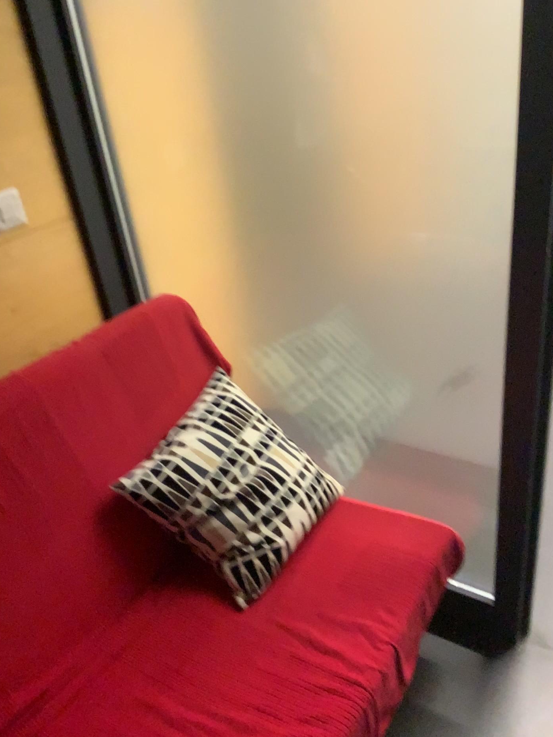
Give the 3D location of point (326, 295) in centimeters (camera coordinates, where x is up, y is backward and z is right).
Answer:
(20, -173, 14)

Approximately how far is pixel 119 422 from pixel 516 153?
984 mm

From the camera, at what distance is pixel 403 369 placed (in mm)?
1766

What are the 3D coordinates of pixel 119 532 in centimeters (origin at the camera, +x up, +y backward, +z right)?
(-37, -143, -35)

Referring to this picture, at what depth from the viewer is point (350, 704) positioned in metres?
1.13

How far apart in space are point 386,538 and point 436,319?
606mm

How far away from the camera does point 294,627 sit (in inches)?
49.9

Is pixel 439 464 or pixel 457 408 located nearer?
pixel 439 464

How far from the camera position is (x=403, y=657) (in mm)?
1355

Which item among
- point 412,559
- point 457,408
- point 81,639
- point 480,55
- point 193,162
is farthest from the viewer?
point 457,408

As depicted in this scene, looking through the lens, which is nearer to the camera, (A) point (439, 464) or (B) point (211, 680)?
(B) point (211, 680)

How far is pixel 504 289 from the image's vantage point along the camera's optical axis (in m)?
1.16

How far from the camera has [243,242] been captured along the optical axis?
5.63ft

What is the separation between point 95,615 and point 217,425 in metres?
0.48

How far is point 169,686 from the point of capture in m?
1.20

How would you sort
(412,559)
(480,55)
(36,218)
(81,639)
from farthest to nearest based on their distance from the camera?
(36,218) → (412,559) → (81,639) → (480,55)

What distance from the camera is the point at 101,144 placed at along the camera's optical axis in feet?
5.34

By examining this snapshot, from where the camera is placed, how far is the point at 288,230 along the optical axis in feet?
5.62

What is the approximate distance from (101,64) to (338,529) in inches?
49.7

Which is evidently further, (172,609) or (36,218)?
(36,218)

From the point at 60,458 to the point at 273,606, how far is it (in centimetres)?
54

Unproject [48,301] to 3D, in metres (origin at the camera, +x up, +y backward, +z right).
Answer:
(0.17, -1.63, -0.59)

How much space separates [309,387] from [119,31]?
38.8 inches
